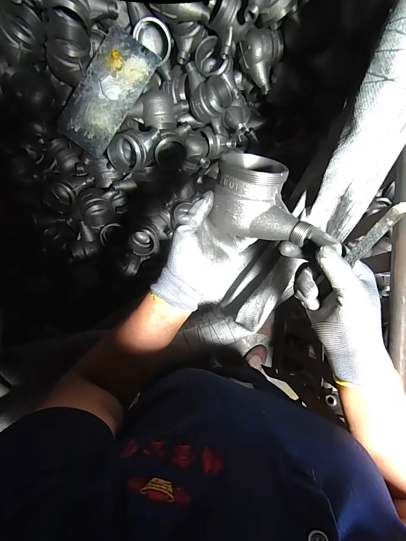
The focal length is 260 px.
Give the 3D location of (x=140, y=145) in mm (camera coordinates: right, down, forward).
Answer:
(-144, -287, 593)

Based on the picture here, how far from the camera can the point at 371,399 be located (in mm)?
267

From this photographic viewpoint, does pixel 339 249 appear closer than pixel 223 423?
No

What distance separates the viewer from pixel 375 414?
0.268 m

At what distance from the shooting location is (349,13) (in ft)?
1.603

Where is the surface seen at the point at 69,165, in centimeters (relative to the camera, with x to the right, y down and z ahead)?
(-40.2, -31.6, 78.1)

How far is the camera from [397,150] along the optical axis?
353 mm

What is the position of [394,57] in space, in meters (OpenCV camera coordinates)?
(0.224, -0.249, 0.302)

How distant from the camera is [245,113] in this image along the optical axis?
2.372 ft

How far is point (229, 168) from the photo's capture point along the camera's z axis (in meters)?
0.273

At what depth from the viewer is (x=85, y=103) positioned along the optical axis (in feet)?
1.917

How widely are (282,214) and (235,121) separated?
1.748 feet

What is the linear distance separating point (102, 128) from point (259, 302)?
517 millimetres

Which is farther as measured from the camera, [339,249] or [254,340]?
[254,340]

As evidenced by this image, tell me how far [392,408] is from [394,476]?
0.220 feet

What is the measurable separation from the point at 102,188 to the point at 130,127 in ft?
0.621

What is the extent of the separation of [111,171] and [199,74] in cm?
33.2

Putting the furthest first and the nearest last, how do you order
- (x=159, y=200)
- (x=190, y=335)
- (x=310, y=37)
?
(x=159, y=200) > (x=310, y=37) > (x=190, y=335)

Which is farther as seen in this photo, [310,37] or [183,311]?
[310,37]

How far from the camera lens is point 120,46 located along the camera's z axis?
22.01 inches

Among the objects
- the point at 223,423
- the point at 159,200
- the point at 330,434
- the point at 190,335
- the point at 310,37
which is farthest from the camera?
the point at 159,200

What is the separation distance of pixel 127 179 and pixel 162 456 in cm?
67.8

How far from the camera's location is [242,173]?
10.67 inches
